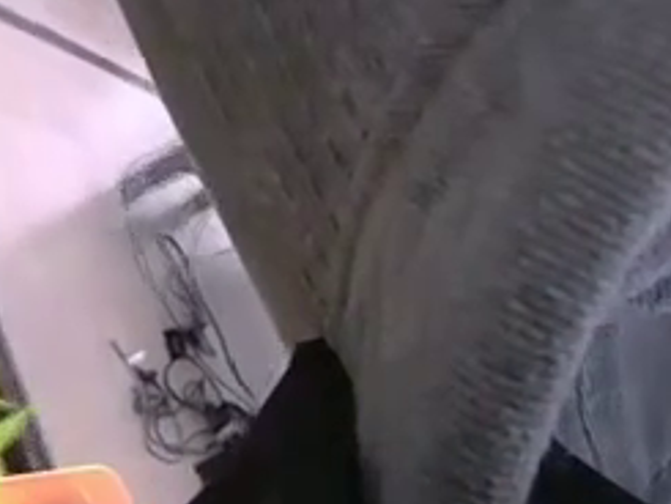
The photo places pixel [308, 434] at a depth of 3.1 inches.
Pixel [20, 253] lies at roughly 84.7 inches from the camera.
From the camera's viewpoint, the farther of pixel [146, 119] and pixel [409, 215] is pixel [146, 119].
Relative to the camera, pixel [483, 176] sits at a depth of 3.0 inches.
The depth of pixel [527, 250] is 2.8 inches.
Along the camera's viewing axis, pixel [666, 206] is 2.8 inches out.
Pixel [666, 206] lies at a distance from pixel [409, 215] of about 0.9 inches.
